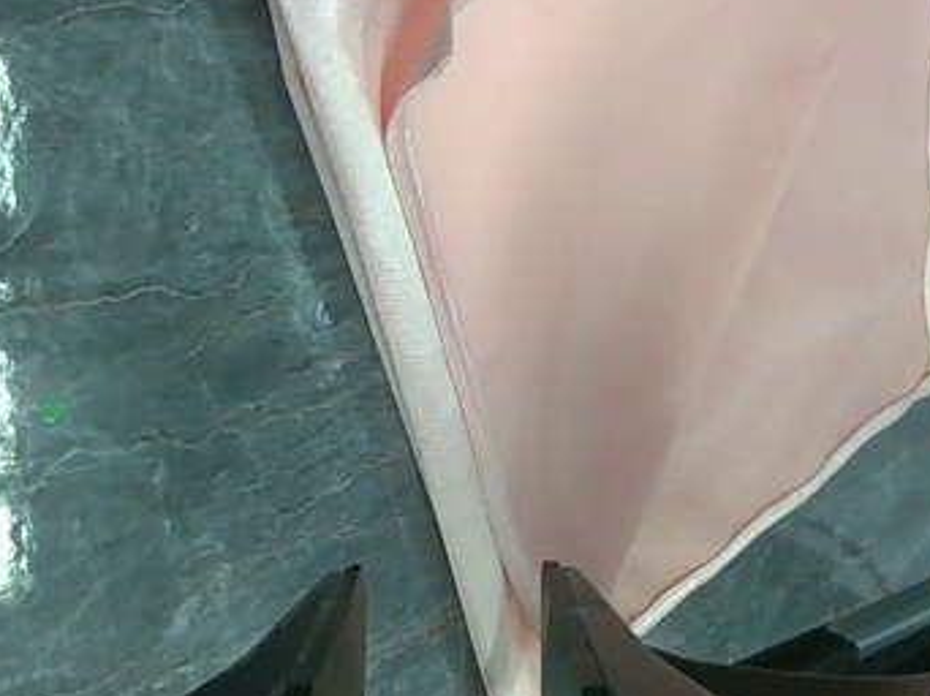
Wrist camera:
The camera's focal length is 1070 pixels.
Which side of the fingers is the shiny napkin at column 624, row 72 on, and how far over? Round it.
About 4 centimetres to the right.
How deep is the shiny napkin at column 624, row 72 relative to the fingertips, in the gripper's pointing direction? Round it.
16 centimetres ahead.
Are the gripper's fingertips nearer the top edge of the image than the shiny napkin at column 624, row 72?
No.
